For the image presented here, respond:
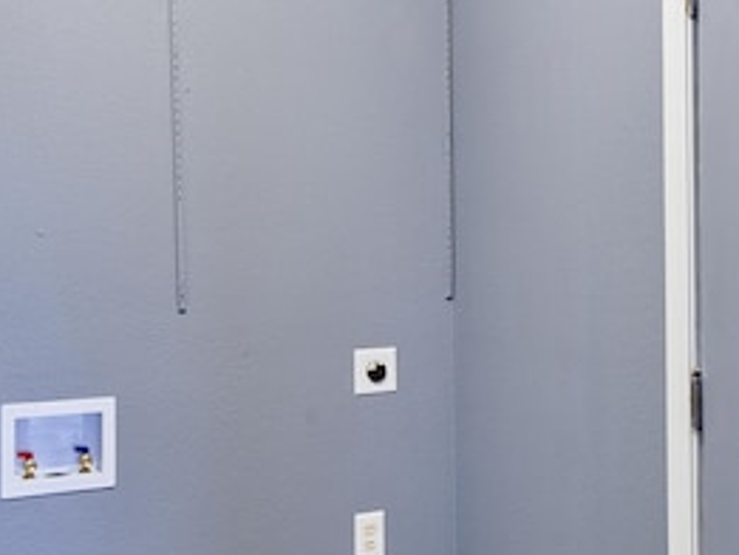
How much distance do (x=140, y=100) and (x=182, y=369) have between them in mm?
640

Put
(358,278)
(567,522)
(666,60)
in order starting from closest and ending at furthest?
(666,60)
(567,522)
(358,278)

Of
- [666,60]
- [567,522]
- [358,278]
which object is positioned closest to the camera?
[666,60]

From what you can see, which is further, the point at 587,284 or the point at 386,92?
the point at 386,92

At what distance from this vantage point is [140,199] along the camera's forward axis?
2155 mm

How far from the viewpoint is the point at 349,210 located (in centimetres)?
235

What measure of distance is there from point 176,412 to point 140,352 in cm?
17

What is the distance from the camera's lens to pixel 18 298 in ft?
6.79

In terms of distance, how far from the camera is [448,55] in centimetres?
243

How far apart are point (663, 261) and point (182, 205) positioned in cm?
114

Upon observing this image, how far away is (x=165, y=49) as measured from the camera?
2.16m

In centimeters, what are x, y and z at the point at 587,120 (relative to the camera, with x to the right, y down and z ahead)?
(47, -34, 188)

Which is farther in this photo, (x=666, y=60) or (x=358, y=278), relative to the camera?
(x=358, y=278)

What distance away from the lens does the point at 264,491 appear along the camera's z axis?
228 centimetres

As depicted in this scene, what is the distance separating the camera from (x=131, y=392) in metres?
2.16

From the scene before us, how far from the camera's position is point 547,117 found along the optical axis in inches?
79.4

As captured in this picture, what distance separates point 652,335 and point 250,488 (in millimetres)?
1083

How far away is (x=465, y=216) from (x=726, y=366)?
38.3 inches

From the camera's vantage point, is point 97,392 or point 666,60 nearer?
point 666,60

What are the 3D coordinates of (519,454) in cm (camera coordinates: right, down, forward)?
(37, 43, 217)

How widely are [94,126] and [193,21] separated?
1.13 ft

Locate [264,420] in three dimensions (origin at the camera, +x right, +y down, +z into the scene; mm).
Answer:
(-249, 351, 2278)

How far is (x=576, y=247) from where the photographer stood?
76.0 inches
